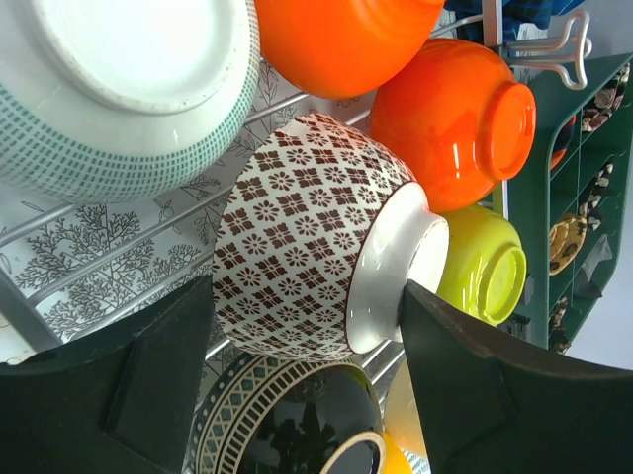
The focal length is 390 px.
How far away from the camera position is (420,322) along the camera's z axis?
0.389 ft

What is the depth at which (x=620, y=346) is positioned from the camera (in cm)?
71.0

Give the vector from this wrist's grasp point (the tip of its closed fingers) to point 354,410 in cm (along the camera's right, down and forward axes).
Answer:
(2.3, 6.4, 3.6)

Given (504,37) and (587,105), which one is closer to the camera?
(504,37)

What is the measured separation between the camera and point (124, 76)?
0.294 ft

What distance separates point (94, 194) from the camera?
0.12 m

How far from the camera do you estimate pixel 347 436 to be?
0.587 feet

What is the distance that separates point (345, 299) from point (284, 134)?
2.58 inches

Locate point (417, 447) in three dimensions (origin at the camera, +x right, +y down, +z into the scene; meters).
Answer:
(0.085, 0.161, 0.299)

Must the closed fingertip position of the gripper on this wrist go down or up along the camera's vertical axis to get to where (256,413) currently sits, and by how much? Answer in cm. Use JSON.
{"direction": "down", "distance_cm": 6.1}

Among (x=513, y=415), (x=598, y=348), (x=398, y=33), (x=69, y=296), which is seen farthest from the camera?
(x=598, y=348)

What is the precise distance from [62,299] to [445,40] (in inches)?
9.67

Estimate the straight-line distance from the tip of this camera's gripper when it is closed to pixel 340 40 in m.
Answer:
0.10

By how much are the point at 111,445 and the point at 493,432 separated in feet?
0.24

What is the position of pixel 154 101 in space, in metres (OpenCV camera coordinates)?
(-0.038, -0.034, 0.095)

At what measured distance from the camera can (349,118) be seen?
0.27 meters

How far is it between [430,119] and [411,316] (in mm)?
121

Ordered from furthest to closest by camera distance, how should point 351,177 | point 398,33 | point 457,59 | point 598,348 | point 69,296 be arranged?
point 598,348 → point 457,59 → point 69,296 → point 398,33 → point 351,177

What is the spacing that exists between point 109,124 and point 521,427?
0.366 feet

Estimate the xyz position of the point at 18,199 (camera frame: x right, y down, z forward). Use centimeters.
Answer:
(-12.4, -1.7, 16.4)

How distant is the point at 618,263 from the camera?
0.60 meters

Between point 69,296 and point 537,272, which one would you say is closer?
point 69,296

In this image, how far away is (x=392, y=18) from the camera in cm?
15.1

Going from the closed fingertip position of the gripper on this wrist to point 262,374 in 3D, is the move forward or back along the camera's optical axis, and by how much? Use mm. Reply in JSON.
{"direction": "forward", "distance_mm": 36}

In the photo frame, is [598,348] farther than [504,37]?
Yes

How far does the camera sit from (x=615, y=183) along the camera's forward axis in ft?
1.58

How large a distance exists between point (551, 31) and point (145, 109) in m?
0.50
